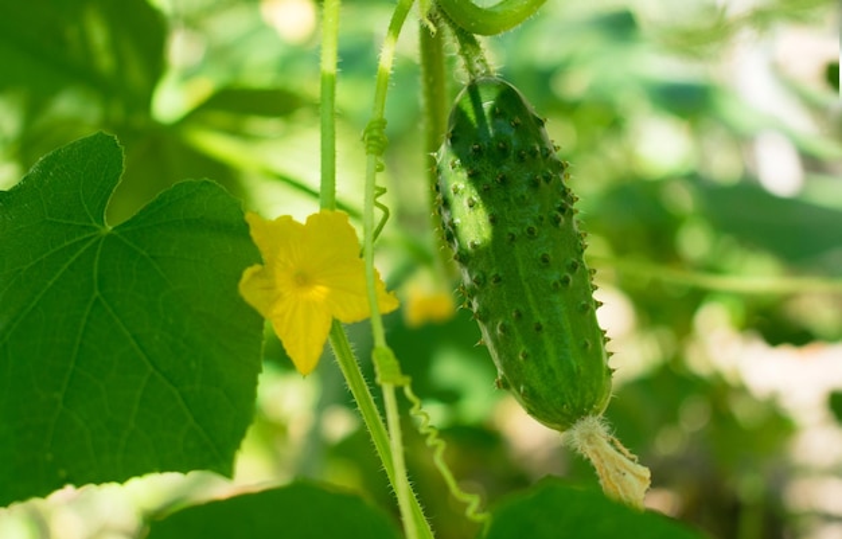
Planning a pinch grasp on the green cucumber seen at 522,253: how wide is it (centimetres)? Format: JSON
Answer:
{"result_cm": 3.3}
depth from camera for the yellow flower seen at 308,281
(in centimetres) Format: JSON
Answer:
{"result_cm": 38.7}
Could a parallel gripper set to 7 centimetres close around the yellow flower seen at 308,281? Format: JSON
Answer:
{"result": true}
